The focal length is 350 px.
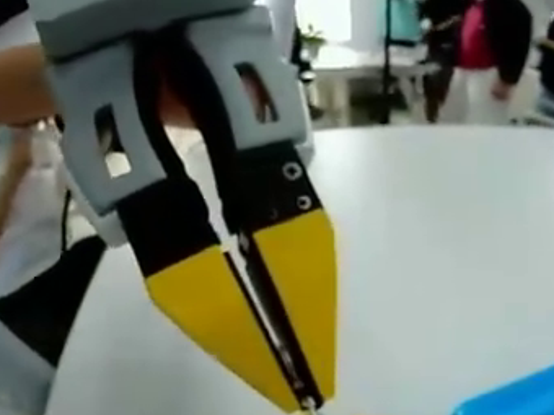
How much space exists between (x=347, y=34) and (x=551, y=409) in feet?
13.09

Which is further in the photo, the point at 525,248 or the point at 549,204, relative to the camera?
the point at 549,204

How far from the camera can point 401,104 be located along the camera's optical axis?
6.878 ft

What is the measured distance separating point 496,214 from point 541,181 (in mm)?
161

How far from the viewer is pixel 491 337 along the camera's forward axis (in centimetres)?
20.3

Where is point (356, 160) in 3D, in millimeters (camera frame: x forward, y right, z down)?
(518, 119, -74)

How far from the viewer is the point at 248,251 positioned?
0.309 ft

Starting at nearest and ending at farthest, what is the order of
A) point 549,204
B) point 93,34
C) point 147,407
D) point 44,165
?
point 93,34, point 147,407, point 549,204, point 44,165

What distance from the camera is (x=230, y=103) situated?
0.326 ft

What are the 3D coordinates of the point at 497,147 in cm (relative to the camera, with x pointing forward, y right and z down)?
(53.8, 39.9, -12.4)

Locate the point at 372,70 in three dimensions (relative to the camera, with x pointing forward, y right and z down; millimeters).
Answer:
(1768, 502, -775)

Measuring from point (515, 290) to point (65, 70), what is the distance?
329mm

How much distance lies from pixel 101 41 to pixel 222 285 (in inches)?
3.37

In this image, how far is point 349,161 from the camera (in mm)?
515

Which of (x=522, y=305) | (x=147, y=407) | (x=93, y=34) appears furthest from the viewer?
(x=522, y=305)

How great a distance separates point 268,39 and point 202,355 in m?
0.21

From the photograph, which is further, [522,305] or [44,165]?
[44,165]

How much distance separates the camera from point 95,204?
0.09m

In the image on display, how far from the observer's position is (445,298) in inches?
9.72

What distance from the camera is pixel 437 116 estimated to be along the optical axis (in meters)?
2.10

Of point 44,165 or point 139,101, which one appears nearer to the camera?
point 139,101

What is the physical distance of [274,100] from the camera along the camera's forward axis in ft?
0.33
